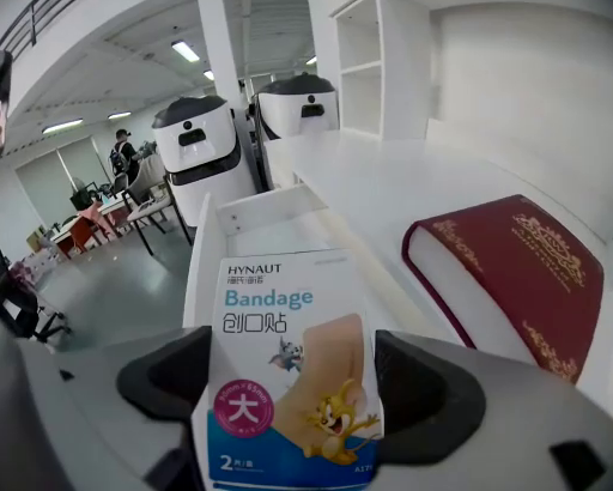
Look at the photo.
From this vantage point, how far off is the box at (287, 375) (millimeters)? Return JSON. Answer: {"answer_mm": 67}
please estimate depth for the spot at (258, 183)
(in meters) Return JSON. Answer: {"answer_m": 1.611}
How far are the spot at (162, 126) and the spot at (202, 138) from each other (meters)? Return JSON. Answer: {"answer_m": 0.270}
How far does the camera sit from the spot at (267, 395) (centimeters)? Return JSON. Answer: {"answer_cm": 6.1}
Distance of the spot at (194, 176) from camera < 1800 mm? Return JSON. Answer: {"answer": true}
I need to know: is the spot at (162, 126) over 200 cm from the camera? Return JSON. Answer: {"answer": false}
